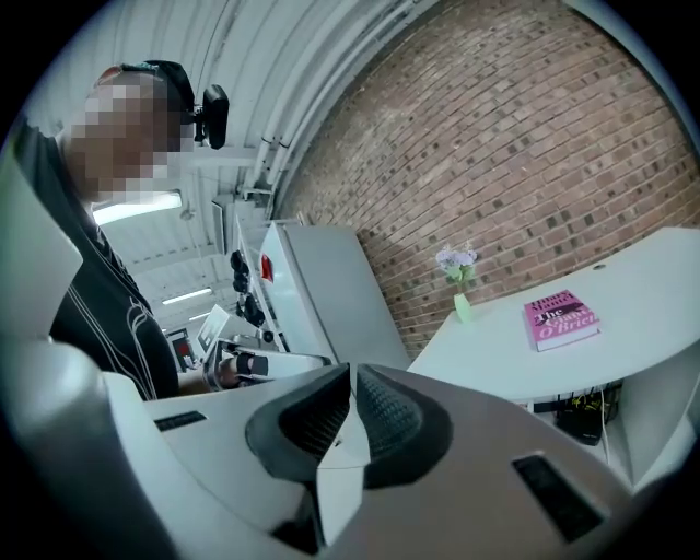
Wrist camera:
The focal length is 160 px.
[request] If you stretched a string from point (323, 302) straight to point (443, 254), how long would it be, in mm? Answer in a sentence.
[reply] The distance from point (323, 302) to point (443, 254) is 592mm.
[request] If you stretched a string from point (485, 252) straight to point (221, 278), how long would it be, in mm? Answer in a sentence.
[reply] The distance from point (485, 252) to point (221, 278) is 5186mm.
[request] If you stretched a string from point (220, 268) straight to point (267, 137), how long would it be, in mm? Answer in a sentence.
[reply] The distance from point (220, 268) to point (267, 137) is 3470mm.
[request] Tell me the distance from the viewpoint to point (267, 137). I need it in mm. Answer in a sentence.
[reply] The camera is separated from point (267, 137) by 1074mm.
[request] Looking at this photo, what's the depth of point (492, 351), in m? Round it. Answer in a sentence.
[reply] Seen from the camera, point (492, 351) lies at a depth of 0.37m.
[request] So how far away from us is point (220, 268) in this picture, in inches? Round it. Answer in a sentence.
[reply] Point (220, 268) is at a depth of 132in.
